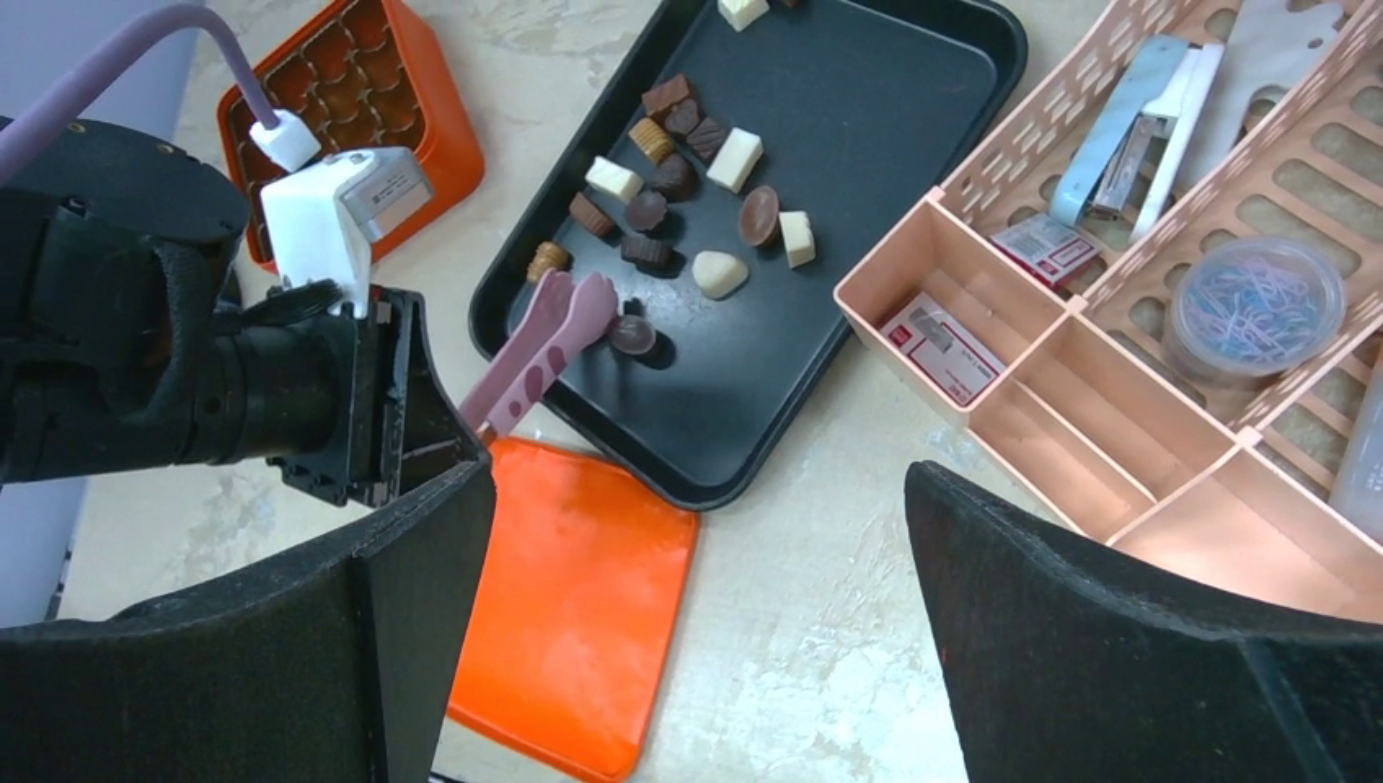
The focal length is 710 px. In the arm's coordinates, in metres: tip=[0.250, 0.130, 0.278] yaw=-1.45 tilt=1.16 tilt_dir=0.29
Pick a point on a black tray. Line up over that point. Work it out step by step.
Black tray: at (866, 82)
Spot straight below the gripper: (879, 535)
Offset right in the picture ~ 0.010 m
Offset up in the picture ~ 0.280 m
Picture right, in the arm's axes = (cos(yaw), sin(yaw)) = (cos(-1.45), sin(-1.45)) = (0.121, -0.993)
Picture up, in the arm's axes = (-sin(yaw), cos(yaw)) = (0.993, 0.121)
Move = offset right * picture right + offset up * picture up = 0.010 * (0.121, -0.993) + 0.280 * (0.993, 0.121) = (0.279, 0.024) m
Goal = tip + move = (0.250, 0.130) + (0.279, 0.024) = (0.529, 0.154) m
Length of the move = sqrt(0.279**2 + 0.024**2) = 0.280 m
Lined up before moving (within 0.02 m)? 0.280 >= 0.02, so no
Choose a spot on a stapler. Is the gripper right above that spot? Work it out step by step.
Stapler: at (1155, 105)
Spot straight below the gripper: (879, 535)
Offset right in the picture ~ 0.154 m
Offset up in the picture ~ 0.208 m
Picture right, in the arm's axes = (cos(yaw), sin(yaw)) = (cos(-1.45), sin(-1.45)) = (0.121, -0.993)
Picture up, in the arm's axes = (-sin(yaw), cos(yaw)) = (0.993, 0.121)
Move = offset right * picture right + offset up * picture up = 0.154 * (0.121, -0.993) + 0.208 * (0.993, 0.121) = (0.225, -0.128) m
Goal = tip + move = (0.250, 0.130) + (0.225, -0.128) = (0.475, 0.002) m
Length of the move = sqrt(0.225**2 + (-0.128)**2) = 0.259 m
Lined up (within 0.02 m)? 0.259 >= 0.02, so no
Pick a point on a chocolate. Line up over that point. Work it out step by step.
Chocolate: at (760, 203)
Spot straight below the gripper: (879, 535)
Offset right in the picture ~ -0.056 m
Offset up in the picture ~ 0.198 m
Picture right, in the arm's axes = (cos(yaw), sin(yaw)) = (cos(-1.45), sin(-1.45)) = (0.121, -0.993)
Picture up, in the arm's axes = (-sin(yaw), cos(yaw)) = (0.993, 0.121)
Move = offset right * picture right + offset up * picture up = -0.056 * (0.121, -0.993) + 0.198 * (0.993, 0.121) = (0.190, 0.080) m
Goal = tip + move = (0.250, 0.130) + (0.190, 0.080) = (0.440, 0.210) m
Length of the move = sqrt(0.190**2 + 0.080**2) = 0.206 m
Lined up before moving (within 0.02 m)? 0.206 >= 0.02, so no
